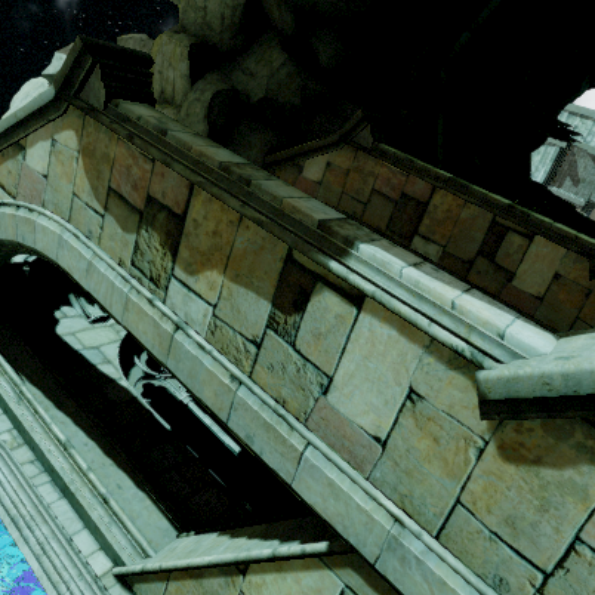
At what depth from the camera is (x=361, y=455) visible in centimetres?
389

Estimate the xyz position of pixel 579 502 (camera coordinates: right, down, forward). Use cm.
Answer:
(174, 125, 287)

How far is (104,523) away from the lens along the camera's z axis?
23.3 ft

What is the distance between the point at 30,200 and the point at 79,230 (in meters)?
1.25

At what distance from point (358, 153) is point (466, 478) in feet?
25.9

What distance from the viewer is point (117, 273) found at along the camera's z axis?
18.2 feet

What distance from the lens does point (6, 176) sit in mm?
7036

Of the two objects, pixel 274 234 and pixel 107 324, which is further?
pixel 107 324

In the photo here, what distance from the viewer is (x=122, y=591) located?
6.72m

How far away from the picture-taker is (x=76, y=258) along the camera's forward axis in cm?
603

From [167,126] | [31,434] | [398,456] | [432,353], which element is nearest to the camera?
[432,353]

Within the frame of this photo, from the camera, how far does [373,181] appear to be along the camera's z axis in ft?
32.1

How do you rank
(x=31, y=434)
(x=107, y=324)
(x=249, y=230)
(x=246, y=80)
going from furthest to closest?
(x=246, y=80) → (x=107, y=324) → (x=31, y=434) → (x=249, y=230)

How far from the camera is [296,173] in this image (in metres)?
11.1

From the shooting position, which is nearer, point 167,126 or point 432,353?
point 432,353

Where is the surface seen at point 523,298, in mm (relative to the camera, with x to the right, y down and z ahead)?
(4155, 1, 8282)

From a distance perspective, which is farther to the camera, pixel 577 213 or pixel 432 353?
pixel 577 213

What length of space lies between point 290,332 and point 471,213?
5883mm

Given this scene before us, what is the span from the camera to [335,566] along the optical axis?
4359 mm

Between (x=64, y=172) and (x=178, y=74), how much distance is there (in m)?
7.68

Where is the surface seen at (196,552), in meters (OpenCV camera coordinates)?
(-1.10, 2.88, 5.97)

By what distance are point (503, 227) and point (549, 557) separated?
635 centimetres

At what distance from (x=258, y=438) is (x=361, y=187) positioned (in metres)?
6.82
